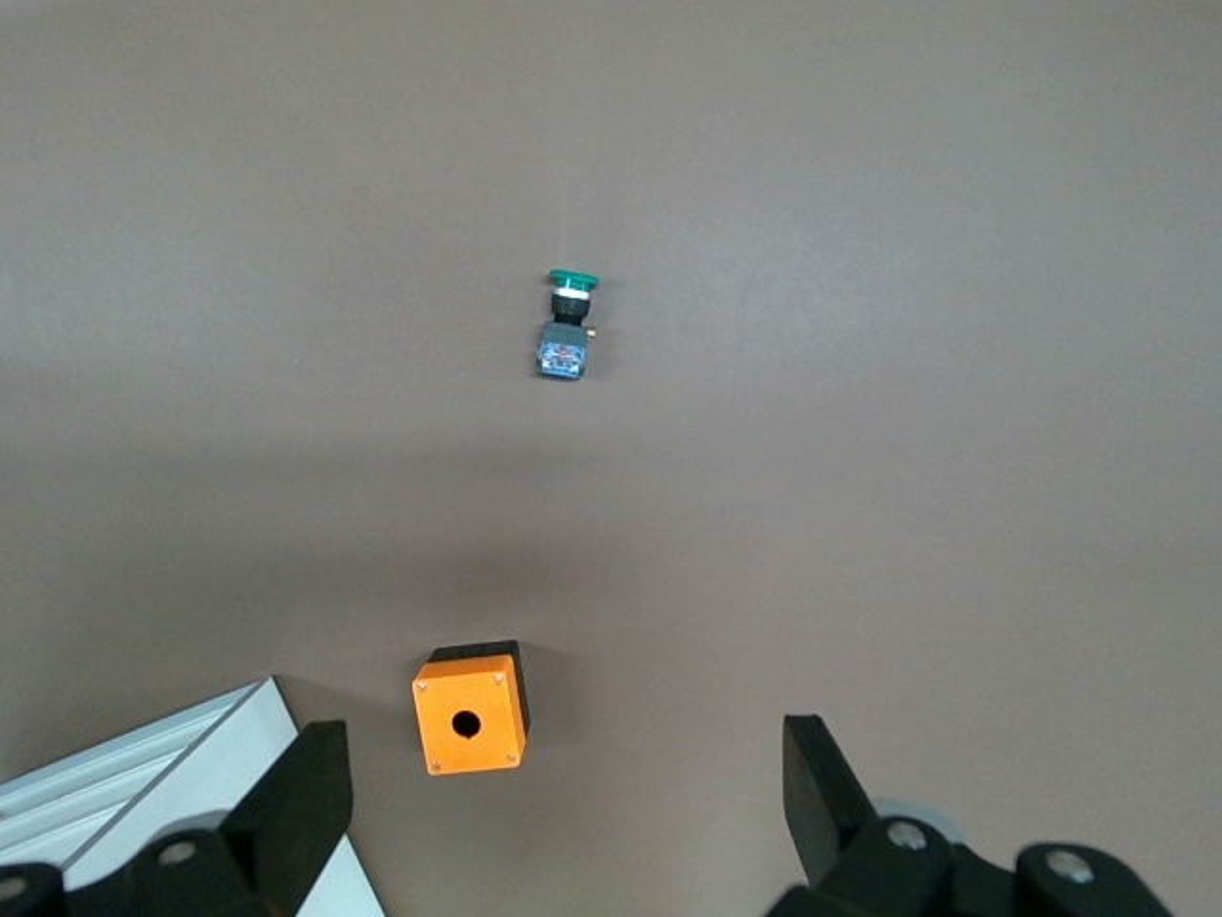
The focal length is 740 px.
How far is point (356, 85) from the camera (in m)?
0.552
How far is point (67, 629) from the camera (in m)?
0.616
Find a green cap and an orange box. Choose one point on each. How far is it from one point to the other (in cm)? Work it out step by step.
Green cap: at (566, 277), depth ≈ 55.5 cm
Orange box: at (472, 715), depth ≈ 57.0 cm
Difference across the image ≈ 34.2 cm
Depth difference = 57.0 − 55.5 = 1.5 cm
Total distance = √(difference across the image² + depth difference²) = √(34.2² + 1.5²) = 34.2 cm
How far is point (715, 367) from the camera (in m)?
0.575
